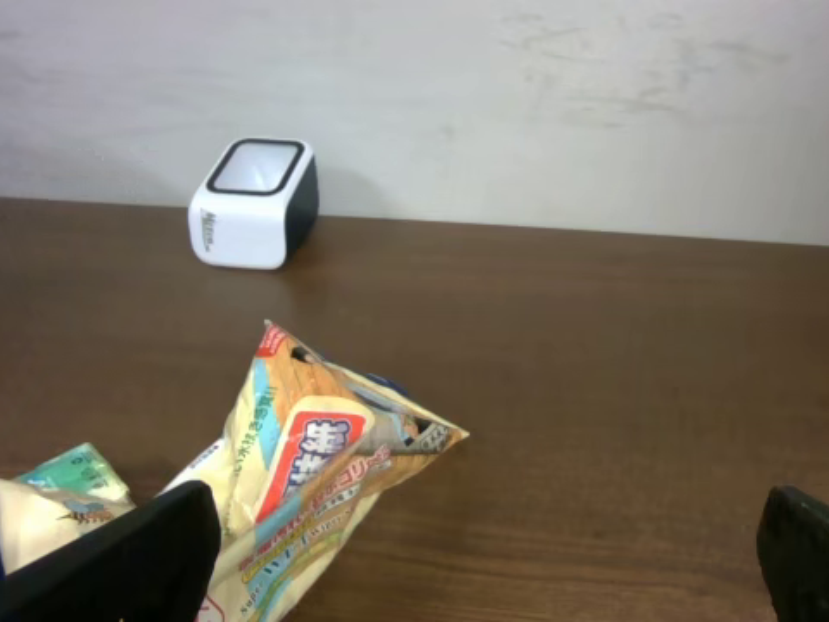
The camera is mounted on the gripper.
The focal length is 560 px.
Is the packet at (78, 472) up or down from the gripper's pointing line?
The gripper should go down.

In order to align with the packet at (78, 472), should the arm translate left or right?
The answer is left.

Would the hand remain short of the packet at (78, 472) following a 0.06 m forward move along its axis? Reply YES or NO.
YES

